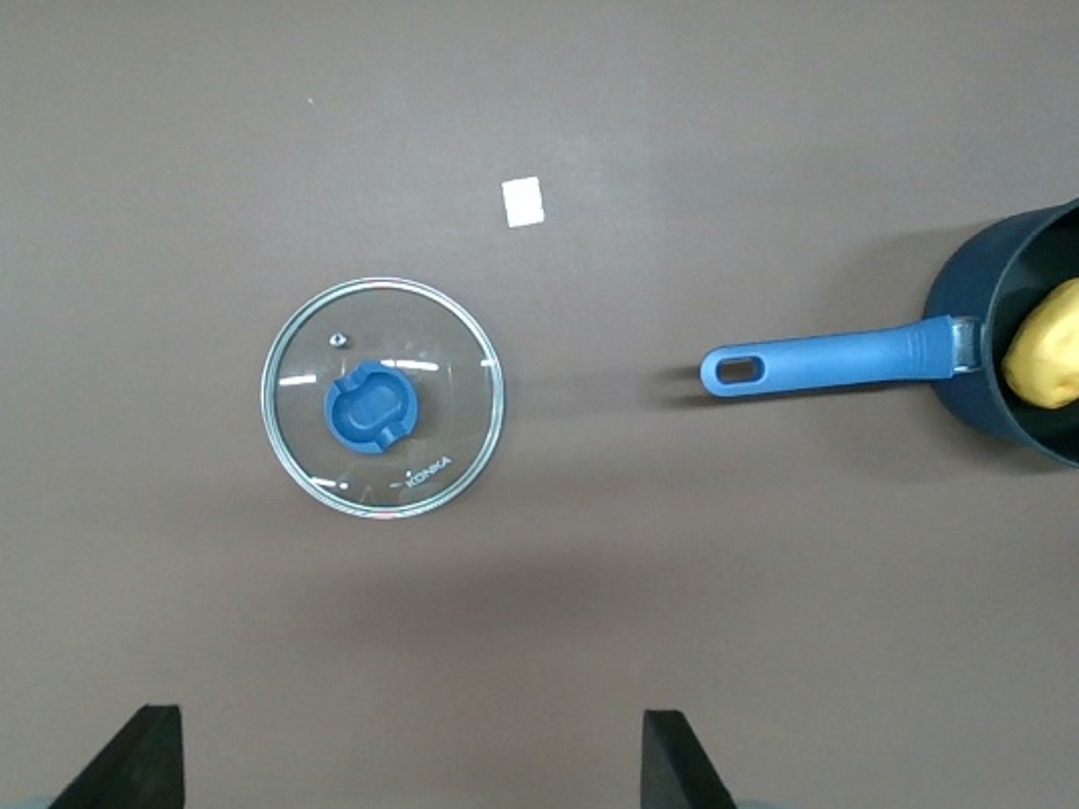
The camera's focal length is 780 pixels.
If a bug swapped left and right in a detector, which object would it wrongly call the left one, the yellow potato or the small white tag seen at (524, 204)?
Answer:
The yellow potato
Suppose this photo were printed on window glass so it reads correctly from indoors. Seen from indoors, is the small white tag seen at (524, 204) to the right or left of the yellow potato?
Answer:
Left
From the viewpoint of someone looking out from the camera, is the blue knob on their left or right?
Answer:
Left
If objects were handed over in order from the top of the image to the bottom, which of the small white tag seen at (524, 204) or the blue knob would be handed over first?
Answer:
The small white tag
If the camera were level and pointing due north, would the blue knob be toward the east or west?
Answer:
West
